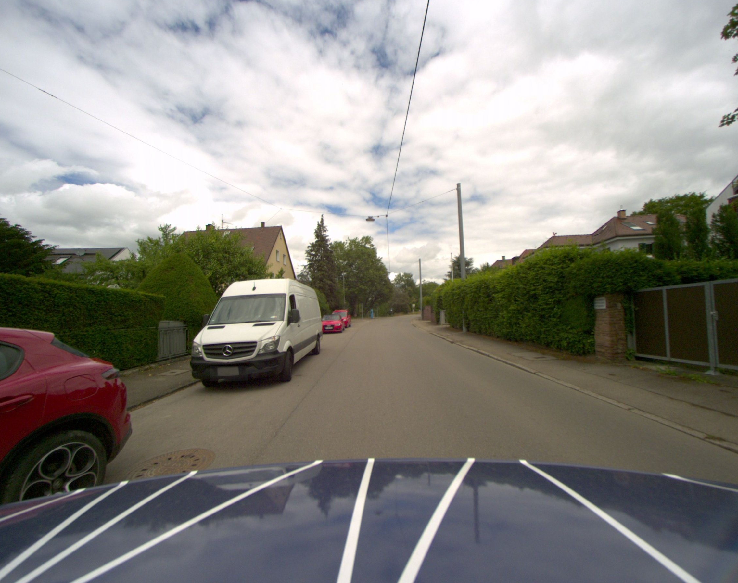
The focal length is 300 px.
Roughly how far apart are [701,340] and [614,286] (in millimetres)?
1814

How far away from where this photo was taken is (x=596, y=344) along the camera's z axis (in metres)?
7.48

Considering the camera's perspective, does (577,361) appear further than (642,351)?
Yes

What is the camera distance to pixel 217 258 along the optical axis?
13.9 m

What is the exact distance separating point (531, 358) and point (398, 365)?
4.37 m

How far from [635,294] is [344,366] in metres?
7.61

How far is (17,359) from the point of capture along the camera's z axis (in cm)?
223

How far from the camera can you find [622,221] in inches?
1279

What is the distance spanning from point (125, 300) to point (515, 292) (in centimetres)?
1188

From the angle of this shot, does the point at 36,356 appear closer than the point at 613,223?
Yes

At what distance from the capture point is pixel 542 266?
29.8ft

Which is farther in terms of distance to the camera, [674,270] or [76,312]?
[674,270]

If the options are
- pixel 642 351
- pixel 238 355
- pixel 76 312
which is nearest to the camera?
pixel 238 355

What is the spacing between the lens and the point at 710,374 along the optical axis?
5332mm

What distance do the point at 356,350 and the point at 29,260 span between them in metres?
25.7

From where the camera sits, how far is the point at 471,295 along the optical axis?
1542 cm

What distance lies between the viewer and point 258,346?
5.92 meters

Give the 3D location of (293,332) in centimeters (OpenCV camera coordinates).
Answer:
(-191, 105, 743)

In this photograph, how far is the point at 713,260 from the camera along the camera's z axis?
8898 mm

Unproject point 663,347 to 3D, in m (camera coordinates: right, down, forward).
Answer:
(6.36, 1.21, 6.25)

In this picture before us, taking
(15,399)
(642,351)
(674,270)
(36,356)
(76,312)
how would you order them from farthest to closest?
(674,270) → (642,351) → (76,312) → (36,356) → (15,399)

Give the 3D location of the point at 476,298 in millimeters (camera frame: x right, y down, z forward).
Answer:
(5417, 382, 14955)

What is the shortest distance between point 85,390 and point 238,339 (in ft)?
11.8
